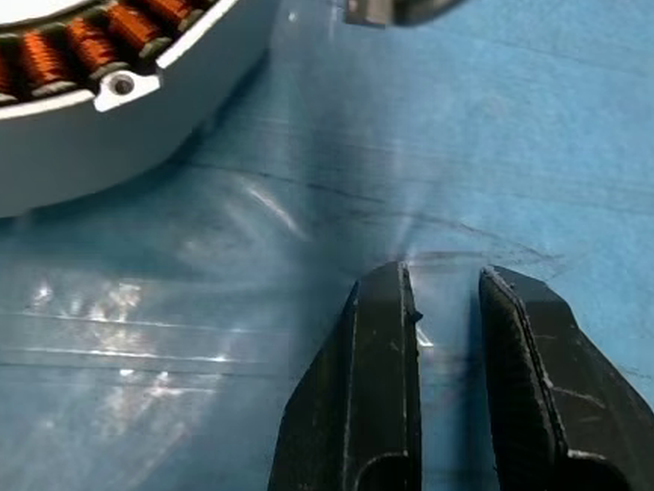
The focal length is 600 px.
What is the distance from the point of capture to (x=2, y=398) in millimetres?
87

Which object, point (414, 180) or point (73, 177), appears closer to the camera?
point (73, 177)

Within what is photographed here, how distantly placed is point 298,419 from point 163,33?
0.054m

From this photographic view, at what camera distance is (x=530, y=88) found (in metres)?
0.128

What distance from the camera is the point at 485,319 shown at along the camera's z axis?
0.324 ft

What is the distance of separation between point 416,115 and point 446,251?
2.9 cm

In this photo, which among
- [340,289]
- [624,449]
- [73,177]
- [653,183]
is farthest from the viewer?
[653,183]

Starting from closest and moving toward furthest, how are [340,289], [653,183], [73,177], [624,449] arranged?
[624,449], [73,177], [340,289], [653,183]

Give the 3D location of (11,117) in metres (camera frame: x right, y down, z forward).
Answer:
(-0.033, -0.014, 0.066)

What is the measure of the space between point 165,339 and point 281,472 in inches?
1.51

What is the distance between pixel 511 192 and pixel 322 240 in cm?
4.1

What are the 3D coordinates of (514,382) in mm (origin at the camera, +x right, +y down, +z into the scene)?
(24, 17, 74)

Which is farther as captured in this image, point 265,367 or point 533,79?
point 533,79

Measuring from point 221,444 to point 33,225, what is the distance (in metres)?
0.044

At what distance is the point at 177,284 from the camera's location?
0.318 ft

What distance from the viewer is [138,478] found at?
3.44 inches

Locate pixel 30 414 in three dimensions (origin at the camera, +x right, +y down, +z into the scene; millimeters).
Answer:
(-41, 23, 87)

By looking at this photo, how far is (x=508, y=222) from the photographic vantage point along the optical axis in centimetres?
11.5

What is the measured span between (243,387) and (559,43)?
10.5 centimetres

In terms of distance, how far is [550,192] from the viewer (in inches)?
4.72

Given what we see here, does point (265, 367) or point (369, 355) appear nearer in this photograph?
point (369, 355)

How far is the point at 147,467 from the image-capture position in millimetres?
88

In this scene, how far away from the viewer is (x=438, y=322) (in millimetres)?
104
